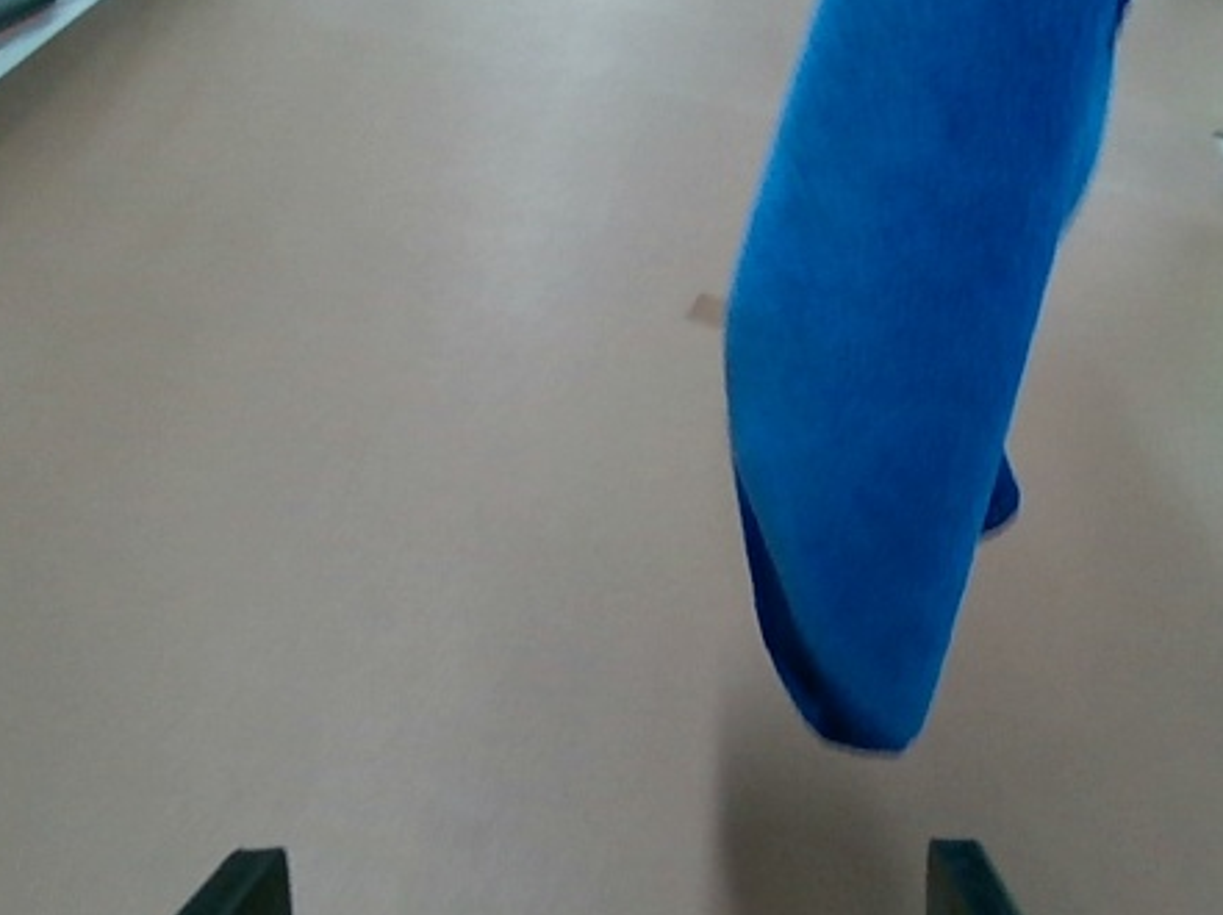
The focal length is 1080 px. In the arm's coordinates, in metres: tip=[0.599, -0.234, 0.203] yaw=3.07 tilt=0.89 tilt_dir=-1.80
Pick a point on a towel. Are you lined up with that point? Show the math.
Towel: pixel (935, 256)
Where the gripper would land if it went straight down: below the image
Gap right in the image ≈ 0.056 m
Gap up in the image ≈ 0.111 m
Image right, in the arm's axes = (cos(yaw), sin(yaw)) = (cos(3.07), sin(3.07)) = (-0.997, 0.072)
Image up, in the arm's axes = (-sin(yaw), cos(yaw)) = (-0.072, -0.997)
Move = gap right · image right + gap up · image up = 0.056 · (-0.997, 0.072) + 0.111 · (-0.072, -0.997) = (-0.064, -0.107) m
Goal = tip + move = (0.599, -0.234) + (-0.064, -0.107) = (0.535, -0.341) m
Distance to move = √((-0.064)² + (-0.107)²) = 0.125 m
Lined up (within 0.02 m)? 0.125 ≥ 0.02, so no
